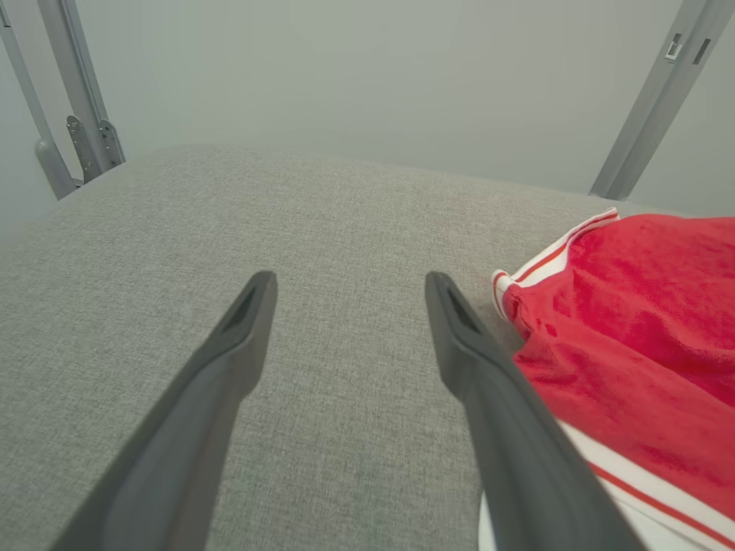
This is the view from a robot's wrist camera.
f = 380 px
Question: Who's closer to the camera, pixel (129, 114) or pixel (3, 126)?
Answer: Pixel (3, 126)

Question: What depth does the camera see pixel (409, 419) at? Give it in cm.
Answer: Approx. 17.7 cm

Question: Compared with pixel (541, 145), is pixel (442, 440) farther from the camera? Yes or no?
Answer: No

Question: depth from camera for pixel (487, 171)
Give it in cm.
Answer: Approx. 69.2 cm

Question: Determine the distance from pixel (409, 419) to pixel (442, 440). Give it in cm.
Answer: Approx. 1.6 cm

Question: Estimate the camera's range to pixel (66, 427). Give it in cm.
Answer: Approx. 15.6 cm

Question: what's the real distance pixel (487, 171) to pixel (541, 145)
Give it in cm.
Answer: Approx. 9.5 cm

